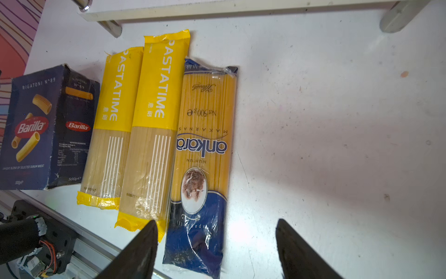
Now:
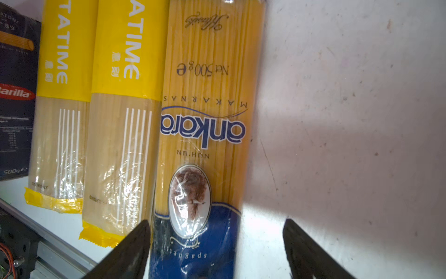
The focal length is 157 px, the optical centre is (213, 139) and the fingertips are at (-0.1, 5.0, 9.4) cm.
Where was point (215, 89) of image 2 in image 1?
[209, 123]
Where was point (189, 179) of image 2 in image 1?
[194, 176]
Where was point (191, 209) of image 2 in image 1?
[195, 195]
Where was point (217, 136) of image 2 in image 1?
[210, 150]
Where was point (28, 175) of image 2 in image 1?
[81, 182]
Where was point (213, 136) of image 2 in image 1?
[208, 150]
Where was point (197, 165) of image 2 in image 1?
[198, 167]
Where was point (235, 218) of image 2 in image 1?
[223, 201]
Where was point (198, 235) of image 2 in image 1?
[199, 212]
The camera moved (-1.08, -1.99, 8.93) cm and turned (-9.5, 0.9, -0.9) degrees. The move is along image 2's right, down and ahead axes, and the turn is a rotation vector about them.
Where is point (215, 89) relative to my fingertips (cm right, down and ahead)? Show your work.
Same point in image 1: (209, 123)
Lens distortion: small
Corrected for the turn = (209, 123) rotated by (9.5, -0.9, 0.9) degrees = (207, 96)
Disparity in x = 207 − 215 = -8 px, too small to triangulate
Depth by eye ≈ 12.6 cm
Right of the camera ≈ 0.1 cm
Down from the camera ≈ -3.7 cm
Offset = (right, down, depth) − fingertips = (0.1, -3.7, 12.6) − (-0.1, 5.0, 9.4) = (0.2, -8.7, 3.2) cm
Would the fingertips close on that exact spot? no
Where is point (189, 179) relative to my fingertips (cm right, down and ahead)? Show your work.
Same point in image 1: (194, 176)
Lens distortion: small
Corrected for the turn = (194, 176) rotated by (9.5, -0.9, 0.9) degrees = (192, 149)
Disparity in y = 149 − 179 = -30 px
Pixels from centre = 149 − 139 = 10 px
Depth = (focal length × move down − pixels from centre × move ahead) ÷ disparity = (157 × (-1.99) − 10 × 8.93) ÷ (-30) = (-312.43 − 89.3) ÷ (-30) = -401.73 ÷ (-30) = 13.4 cm
Right of the camera ≈ -2.1 cm
Down from the camera ≈ 3.2 cm
Offset = (right, down, depth) − fingertips = (-2.1, 3.2, 13.4) − (-0.1, 5.0, 9.4) = (-2.0, -1.8, 4.0) cm
Would the fingertips close on that exact spot? no
